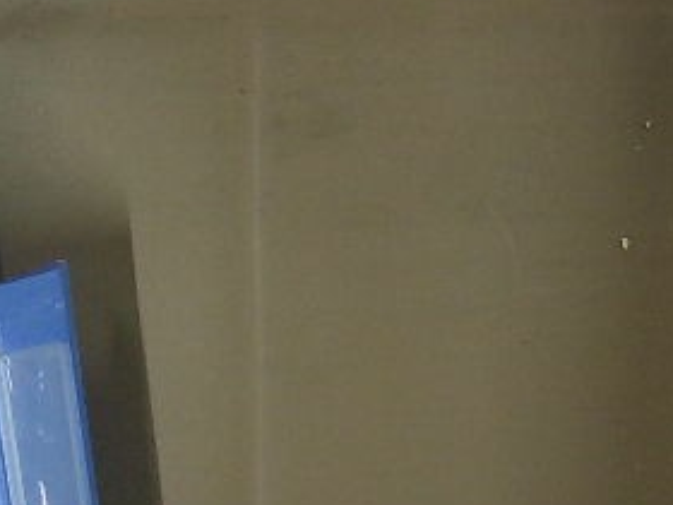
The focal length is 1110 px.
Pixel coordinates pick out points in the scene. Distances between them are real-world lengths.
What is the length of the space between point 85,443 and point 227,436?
80 millimetres

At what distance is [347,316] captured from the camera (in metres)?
0.472

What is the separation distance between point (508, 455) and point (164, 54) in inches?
8.98

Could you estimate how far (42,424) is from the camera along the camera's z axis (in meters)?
0.399

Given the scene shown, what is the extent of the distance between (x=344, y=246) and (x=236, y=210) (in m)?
0.048

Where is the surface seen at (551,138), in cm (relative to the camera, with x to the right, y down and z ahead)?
(8.9, -4.7, 46.6)

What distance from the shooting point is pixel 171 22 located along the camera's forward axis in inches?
17.18

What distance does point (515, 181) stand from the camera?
0.468m

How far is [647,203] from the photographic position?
0.477 metres

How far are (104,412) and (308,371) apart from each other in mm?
88

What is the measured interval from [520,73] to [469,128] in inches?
1.19

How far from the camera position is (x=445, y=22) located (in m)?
0.450

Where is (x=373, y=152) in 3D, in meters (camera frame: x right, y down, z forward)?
(0.015, -0.041, 0.458)

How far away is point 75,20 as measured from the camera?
1.416 ft

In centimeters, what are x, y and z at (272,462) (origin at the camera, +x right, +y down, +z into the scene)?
(-2.8, 9.1, 48.2)

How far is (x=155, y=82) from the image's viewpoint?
1.446ft

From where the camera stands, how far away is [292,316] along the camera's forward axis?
469 millimetres

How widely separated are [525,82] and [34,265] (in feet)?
0.704
